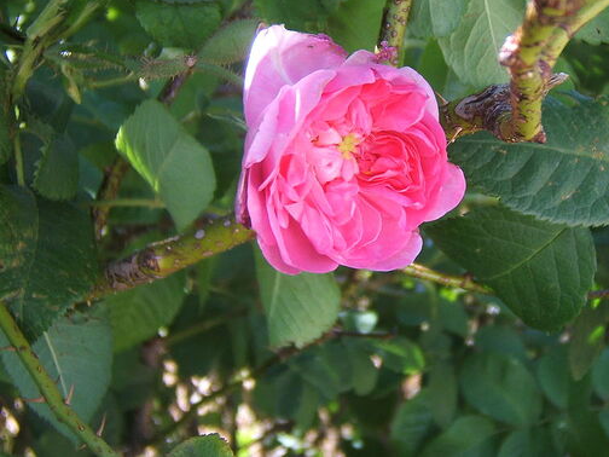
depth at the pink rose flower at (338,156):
388 mm.
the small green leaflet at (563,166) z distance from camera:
418 mm.
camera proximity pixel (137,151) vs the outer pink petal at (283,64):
The outer pink petal at (283,64).
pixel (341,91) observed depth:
370 mm.
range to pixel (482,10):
441 mm.
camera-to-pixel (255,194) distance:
367 mm.
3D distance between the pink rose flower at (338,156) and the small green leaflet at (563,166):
70 mm.
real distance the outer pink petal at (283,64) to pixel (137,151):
87 mm.
